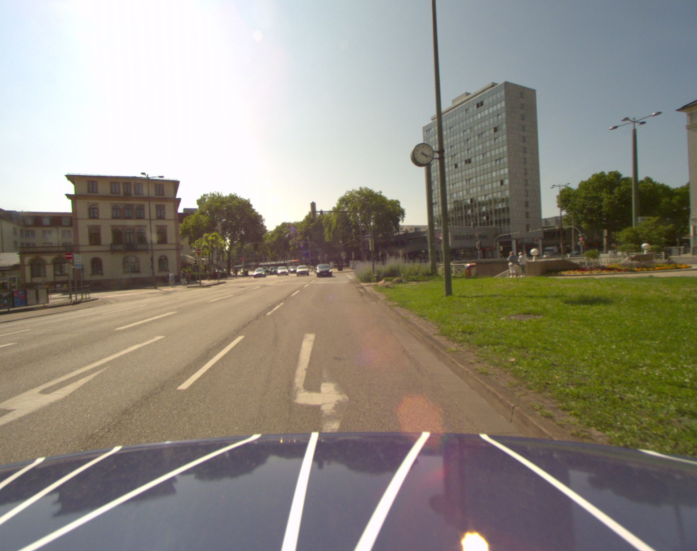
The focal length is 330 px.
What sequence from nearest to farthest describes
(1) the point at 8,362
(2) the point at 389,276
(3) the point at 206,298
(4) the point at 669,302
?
(1) the point at 8,362 < (4) the point at 669,302 < (3) the point at 206,298 < (2) the point at 389,276

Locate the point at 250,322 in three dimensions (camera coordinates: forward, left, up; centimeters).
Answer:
(928, 289, -134)

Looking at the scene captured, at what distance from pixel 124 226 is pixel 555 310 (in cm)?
5359

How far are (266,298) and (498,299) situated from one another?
10234 mm

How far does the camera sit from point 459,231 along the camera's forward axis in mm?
82295

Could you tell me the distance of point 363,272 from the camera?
890 inches

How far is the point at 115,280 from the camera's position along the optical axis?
44071 millimetres

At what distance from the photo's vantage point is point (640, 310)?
693cm

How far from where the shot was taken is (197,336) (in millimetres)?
7495

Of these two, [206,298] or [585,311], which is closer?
[585,311]

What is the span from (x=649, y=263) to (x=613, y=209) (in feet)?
256

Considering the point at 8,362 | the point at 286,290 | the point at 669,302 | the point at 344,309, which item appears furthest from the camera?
the point at 286,290

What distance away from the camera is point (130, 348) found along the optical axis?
21.1 feet

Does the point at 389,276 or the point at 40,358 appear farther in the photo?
the point at 389,276

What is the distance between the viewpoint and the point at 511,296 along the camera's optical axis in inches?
393

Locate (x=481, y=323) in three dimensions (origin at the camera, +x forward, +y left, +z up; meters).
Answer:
(7.48, -2.83, -1.02)

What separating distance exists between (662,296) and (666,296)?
0.07 meters

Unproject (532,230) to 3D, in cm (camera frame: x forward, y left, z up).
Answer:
(7332, -3815, 946)

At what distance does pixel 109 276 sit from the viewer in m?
43.9

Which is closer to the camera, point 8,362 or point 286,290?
point 8,362

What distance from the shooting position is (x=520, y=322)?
7204 millimetres

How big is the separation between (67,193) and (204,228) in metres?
27.7

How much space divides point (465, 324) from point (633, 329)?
260 cm
